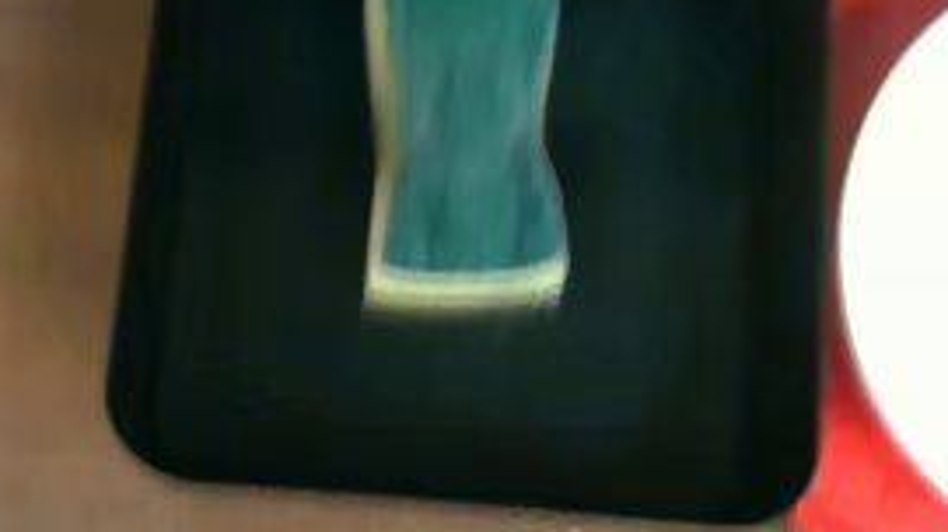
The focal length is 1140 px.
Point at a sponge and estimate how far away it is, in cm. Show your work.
Pixel: (460, 12)
Endpoints: (376, 129), (540, 129)
Apparent size = 540 - 376 = 164 px
True size ~ 4.5 cm
Distance from the camera = focal length * true size / apparent size = 1140 * 4.5 / 164 = 31.3 cm
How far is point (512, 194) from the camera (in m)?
0.31
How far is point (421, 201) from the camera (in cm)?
30.5
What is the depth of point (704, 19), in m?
0.35
